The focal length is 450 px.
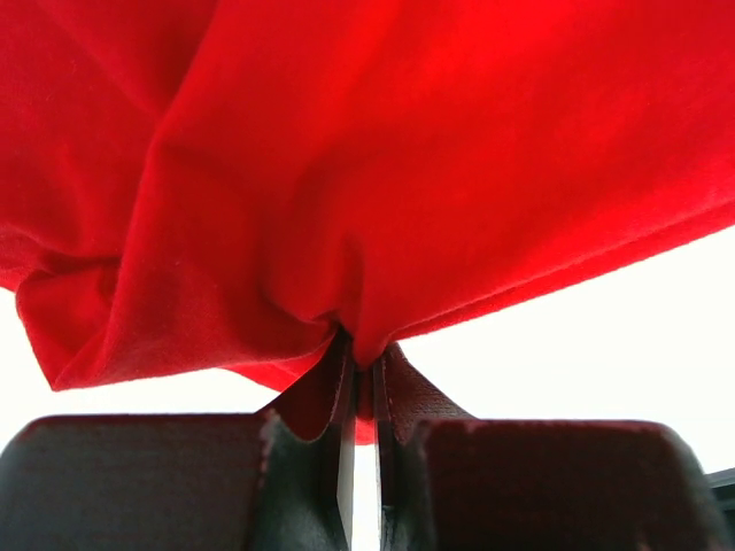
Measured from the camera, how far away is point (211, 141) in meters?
0.093

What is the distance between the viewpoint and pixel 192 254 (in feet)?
0.343

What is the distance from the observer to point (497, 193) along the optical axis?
9.1 centimetres

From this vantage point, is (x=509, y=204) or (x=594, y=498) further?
(x=509, y=204)

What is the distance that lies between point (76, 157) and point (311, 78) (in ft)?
0.213

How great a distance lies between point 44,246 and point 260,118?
8.1 cm

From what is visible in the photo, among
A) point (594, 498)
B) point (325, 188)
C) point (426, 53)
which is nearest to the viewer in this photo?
point (594, 498)

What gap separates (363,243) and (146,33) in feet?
0.194

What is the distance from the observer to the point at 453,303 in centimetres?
10.0

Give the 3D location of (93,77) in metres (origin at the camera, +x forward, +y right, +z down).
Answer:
(0.094, -0.058, -0.042)

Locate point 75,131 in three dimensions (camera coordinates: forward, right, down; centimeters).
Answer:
(10.3, -6.7, -3.3)

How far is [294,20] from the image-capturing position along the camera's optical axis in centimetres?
7.7

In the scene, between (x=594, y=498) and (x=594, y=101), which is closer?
(x=594, y=498)

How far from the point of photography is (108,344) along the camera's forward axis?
0.111m

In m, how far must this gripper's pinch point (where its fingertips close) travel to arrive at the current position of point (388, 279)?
0.052

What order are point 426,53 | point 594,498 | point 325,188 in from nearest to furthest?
point 594,498, point 426,53, point 325,188

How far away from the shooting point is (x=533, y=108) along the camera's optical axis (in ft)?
0.278

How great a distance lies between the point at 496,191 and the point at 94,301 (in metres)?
0.112

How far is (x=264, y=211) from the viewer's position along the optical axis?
0.344 ft

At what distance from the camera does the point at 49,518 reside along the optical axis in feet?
0.092

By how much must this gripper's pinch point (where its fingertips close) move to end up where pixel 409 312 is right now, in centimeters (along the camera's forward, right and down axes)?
(-4.7, 1.2, -0.9)

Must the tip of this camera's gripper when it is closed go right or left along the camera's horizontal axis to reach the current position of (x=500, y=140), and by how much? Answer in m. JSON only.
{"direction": "right", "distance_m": 0.029}

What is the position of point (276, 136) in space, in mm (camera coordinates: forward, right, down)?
(93, -18, -29)

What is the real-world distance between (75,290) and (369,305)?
87 mm

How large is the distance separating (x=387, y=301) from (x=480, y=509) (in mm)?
75

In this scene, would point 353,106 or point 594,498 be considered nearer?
point 594,498
